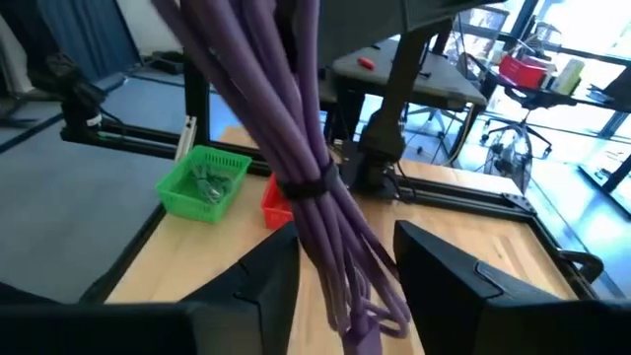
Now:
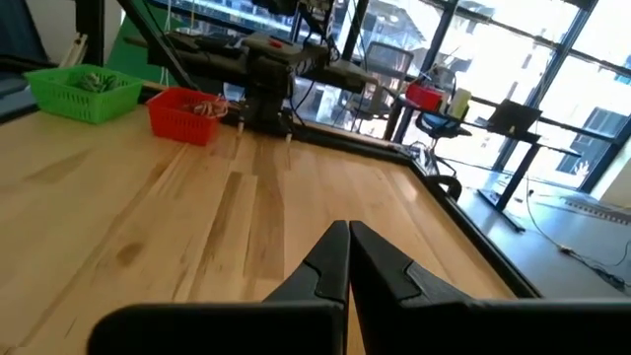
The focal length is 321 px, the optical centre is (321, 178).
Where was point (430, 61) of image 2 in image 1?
[527, 13]
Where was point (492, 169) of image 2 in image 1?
[597, 135]
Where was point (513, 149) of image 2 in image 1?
[626, 115]
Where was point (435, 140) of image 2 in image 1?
[528, 111]
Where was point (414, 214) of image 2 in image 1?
hidden
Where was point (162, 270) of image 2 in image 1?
out of view
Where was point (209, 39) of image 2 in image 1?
hidden
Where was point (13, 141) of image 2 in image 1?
[158, 273]
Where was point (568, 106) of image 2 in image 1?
out of view
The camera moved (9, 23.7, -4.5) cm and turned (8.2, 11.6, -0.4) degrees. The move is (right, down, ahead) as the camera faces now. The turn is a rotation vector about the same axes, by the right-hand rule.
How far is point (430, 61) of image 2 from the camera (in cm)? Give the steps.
In image 1: (527, 13)
Lens distortion: small
Corrected for the turn = (527, 13) rotated by (-8.2, -11.6, 0.4) degrees = (437, 81)
Disparity in y = 81 - 61 = 20 px
Pixels from centre = 81 - 178 = -97 px
Depth = (focal length · move down - pixels from centre · move ahead) / disparity = (321 · 23.7 - (-97) · (-4.5)) / 20 = (7607.7 - 436.5) / 20 = 7171.2 / 20 = 358.6 cm
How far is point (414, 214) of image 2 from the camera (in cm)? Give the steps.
In image 1: hidden, so can't triangulate
Depth ≈ 57.2 cm
